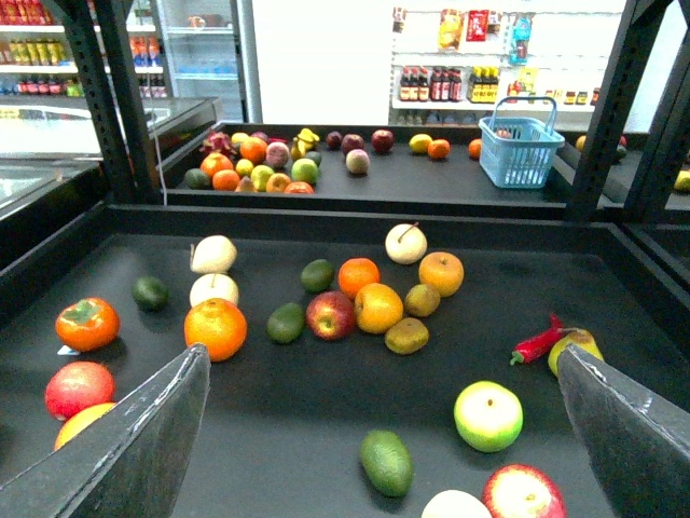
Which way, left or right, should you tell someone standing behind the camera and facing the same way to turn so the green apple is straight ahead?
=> right
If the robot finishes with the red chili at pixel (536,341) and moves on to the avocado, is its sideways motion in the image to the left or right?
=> left
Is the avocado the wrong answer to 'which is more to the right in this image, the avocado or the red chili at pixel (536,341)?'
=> yes
